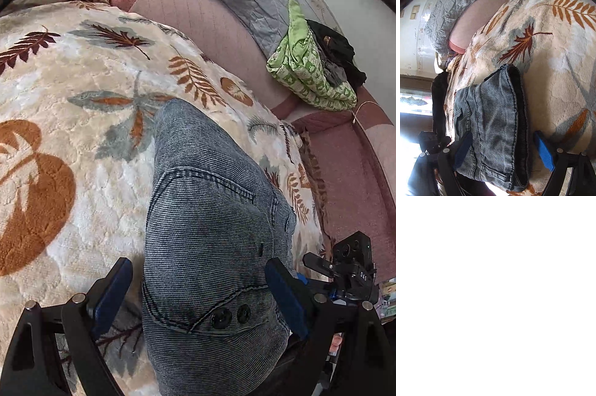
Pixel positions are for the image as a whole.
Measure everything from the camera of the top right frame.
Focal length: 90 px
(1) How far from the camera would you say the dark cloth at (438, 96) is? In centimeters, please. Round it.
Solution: About 70 centimeters.
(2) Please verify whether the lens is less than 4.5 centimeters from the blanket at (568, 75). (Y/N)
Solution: N.
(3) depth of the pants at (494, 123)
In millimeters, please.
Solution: About 121 millimeters.
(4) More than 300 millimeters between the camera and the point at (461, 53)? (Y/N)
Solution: Y.
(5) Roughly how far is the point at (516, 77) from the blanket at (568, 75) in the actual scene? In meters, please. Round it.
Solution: About 0.07 meters.
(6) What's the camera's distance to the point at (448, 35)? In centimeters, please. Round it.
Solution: About 50 centimeters.
